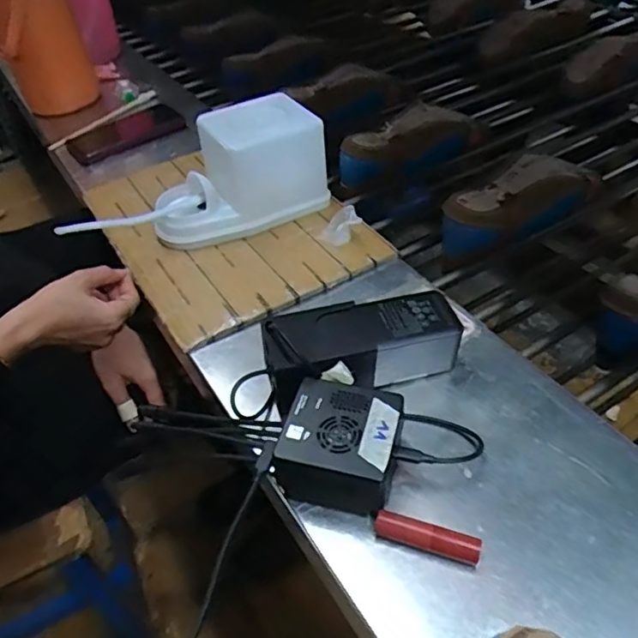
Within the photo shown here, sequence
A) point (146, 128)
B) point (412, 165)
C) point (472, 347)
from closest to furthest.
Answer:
1. point (472, 347)
2. point (412, 165)
3. point (146, 128)

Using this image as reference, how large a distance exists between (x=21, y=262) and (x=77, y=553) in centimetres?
34.1

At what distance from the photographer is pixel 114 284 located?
59.4 centimetres

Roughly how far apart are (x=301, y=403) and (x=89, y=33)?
2.910 ft

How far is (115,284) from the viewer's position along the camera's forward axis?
59.6 cm

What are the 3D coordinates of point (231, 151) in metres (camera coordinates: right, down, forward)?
(-0.088, -0.170, 0.579)

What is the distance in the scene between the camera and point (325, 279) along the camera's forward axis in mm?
572

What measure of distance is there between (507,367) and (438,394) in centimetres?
6.5

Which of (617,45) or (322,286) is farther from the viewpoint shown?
(617,45)

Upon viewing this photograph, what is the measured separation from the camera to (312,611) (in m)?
1.15

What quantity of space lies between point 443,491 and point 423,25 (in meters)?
1.15

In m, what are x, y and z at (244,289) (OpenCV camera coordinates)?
(-0.073, -0.029, 0.559)

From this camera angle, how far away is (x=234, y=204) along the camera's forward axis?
24.27 inches

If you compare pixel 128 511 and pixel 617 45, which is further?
pixel 128 511

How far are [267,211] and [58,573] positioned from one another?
974 mm

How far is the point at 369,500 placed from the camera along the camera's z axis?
15.49 inches

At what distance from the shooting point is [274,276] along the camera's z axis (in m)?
0.57

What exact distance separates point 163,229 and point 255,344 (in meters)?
0.18

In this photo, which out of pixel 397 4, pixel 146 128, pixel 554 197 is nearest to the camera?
pixel 554 197

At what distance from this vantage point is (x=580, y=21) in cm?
110.7

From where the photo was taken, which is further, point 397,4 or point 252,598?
point 397,4

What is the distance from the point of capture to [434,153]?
0.80 meters

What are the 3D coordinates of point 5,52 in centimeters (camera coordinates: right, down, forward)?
(-44.4, -37.7, 80.7)
